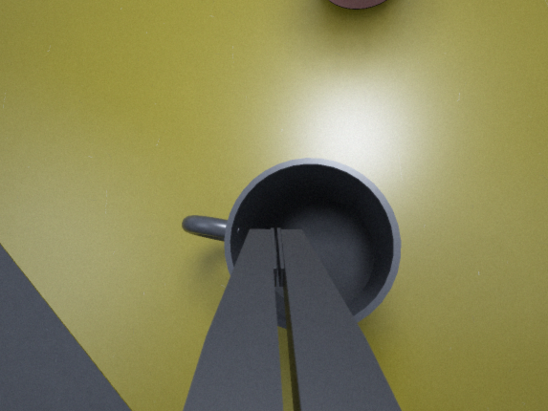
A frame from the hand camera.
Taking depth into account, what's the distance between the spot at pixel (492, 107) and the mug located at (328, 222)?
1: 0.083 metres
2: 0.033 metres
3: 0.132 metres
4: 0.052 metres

3

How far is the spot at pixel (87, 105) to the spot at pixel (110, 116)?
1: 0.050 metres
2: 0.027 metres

2

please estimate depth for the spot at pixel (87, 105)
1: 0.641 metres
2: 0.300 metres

2

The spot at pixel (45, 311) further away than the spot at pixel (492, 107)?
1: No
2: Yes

2

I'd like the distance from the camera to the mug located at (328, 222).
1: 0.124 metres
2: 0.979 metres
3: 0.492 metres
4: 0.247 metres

4

